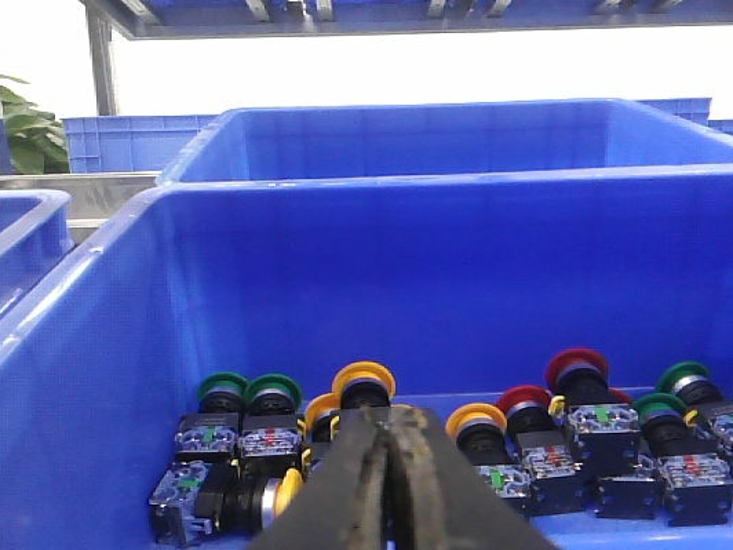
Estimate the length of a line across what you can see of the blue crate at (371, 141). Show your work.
Real size ≈ 42.6 cm
Edges: (187, 146), (713, 131)
Apparent size = √((713 - 187)² + (146 - 131)²) = 526 px
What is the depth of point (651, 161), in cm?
63.8
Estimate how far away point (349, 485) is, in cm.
9.2
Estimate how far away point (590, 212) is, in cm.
43.4
